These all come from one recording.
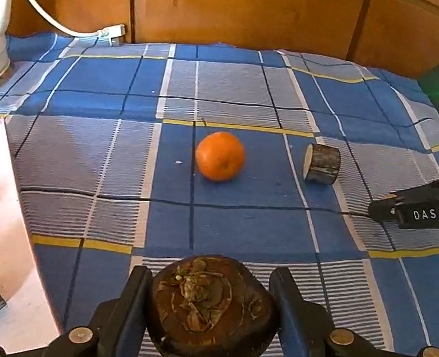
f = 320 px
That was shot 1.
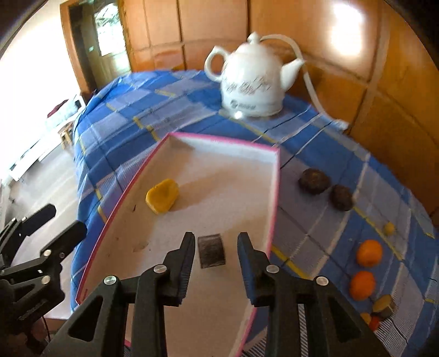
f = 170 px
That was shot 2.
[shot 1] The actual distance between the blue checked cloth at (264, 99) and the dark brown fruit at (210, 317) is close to 32.4 cm.
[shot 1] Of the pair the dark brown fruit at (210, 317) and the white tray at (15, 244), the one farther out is the white tray.
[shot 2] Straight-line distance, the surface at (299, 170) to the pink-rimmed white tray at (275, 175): 7.4 cm.
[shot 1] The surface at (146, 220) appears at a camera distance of 23.0 cm.
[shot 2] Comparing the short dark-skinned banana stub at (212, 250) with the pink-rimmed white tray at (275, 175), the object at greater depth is the pink-rimmed white tray.
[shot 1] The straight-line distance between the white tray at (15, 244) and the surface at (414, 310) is 29.8 cm.
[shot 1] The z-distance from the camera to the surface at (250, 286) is 9.8 cm.
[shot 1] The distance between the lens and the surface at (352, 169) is 30.5 cm.
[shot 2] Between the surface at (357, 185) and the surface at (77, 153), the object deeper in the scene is the surface at (77, 153).
